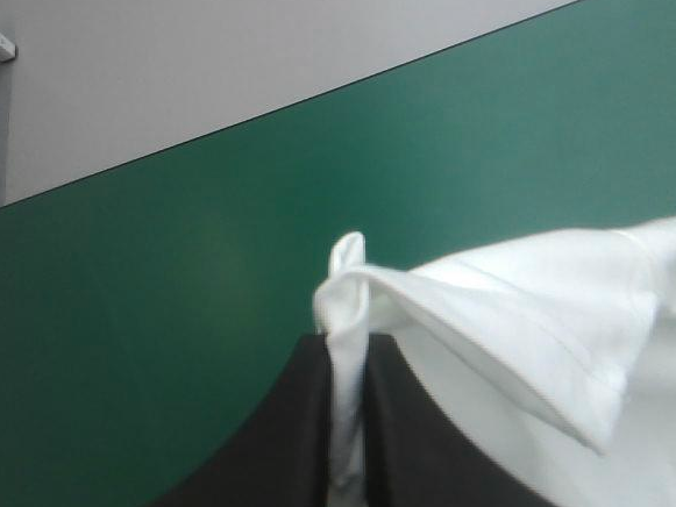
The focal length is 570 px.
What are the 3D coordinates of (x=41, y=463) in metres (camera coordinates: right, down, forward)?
(-0.215, 0.152, 0.433)

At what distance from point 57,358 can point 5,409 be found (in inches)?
2.13

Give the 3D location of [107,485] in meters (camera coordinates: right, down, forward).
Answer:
(-0.158, 0.159, 0.410)

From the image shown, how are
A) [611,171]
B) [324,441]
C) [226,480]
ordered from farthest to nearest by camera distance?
[611,171] > [324,441] > [226,480]

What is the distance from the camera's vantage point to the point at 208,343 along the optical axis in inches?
16.76

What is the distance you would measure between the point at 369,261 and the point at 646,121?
0.688 ft

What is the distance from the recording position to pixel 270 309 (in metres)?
0.42

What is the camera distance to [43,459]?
0.43 metres

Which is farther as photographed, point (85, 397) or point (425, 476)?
point (85, 397)

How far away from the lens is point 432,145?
1.400 ft

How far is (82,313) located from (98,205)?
9.7 centimetres

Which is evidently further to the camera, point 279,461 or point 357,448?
point 357,448

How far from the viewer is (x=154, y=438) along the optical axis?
1.352 feet

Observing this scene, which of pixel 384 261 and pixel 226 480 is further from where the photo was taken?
pixel 384 261

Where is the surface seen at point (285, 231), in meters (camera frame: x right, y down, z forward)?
(-0.040, -0.017, 0.439)

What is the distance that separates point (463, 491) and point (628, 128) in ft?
1.26

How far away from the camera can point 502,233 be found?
1.272 feet

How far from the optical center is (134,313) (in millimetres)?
454

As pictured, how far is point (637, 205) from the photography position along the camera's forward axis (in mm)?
368

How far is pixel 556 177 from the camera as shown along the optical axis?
0.39 m

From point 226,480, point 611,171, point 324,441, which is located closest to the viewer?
point 226,480

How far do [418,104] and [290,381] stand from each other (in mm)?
381

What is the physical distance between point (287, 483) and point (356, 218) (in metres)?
0.36
